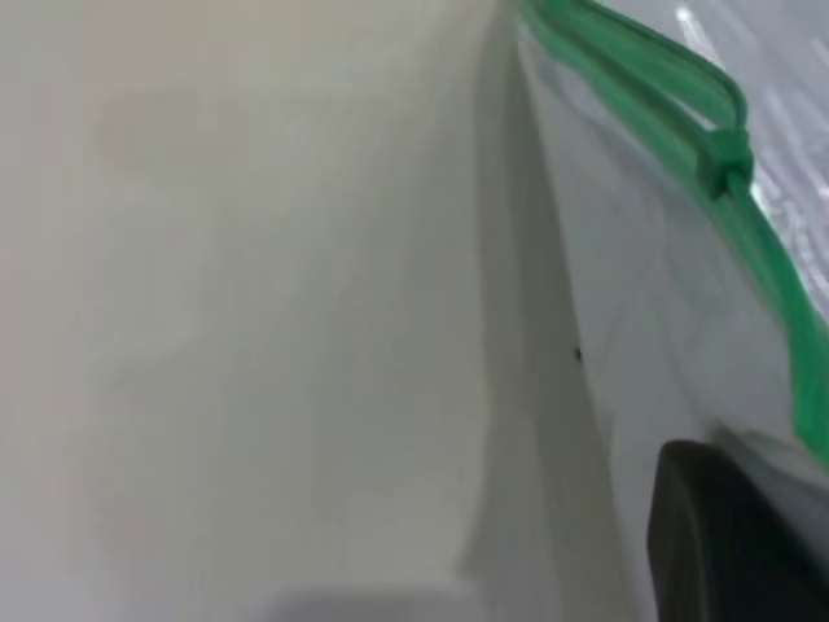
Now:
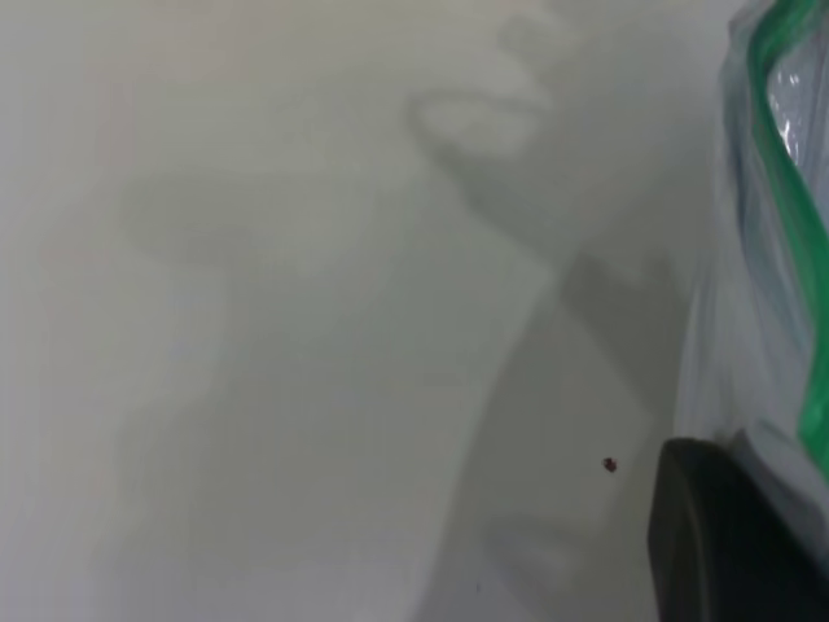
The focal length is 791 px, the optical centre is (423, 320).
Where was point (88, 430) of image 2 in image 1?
[21, 429]
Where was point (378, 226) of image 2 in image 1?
[292, 155]
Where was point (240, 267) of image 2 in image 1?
[150, 227]
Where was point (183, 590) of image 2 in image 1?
[149, 573]
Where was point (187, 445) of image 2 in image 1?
[126, 426]
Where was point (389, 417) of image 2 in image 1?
[334, 360]
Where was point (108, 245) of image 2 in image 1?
[4, 229]
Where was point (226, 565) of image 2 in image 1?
[188, 541]
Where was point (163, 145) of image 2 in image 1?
[44, 107]
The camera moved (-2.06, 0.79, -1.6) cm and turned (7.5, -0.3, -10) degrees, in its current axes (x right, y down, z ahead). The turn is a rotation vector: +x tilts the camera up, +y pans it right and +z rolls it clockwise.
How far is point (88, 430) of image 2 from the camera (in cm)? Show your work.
Match in image 1: (21, 429)
Lens distortion: small
With the camera's turn undone = (21, 429) rotated by (-7.5, 0.3, 10) degrees = (-4, 463)
Parallax in x = -4 - 88 = -92 px
Pixels from centre = -4 - 423 = -427 px
Depth = (focal length * move right - pixels from centre * move ahead) / parallax = (791 * (-2.06) - (-427) * (-1.6)) / (-92) = (-1629.46 - 683.2) / (-92) = -2312.66 / (-92) = 25.1 cm
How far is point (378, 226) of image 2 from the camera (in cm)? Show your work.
Match in image 1: (292, 155)
Lens distortion: small
With the camera's turn undone = (292, 155) rotated by (-7.5, 0.3, 10) degrees = (320, 241)
Parallax in x = 320 - 378 = -58 px
Pixels from centre = 320 - 423 = -103 px
Depth = (focal length * move right - pixels from centre * move ahead) / parallax = (791 * (-2.06) - (-103) * (-1.6)) / (-58) = (-1629.46 - 164.8) / (-58) = -1794.26 / (-58) = 30.9 cm
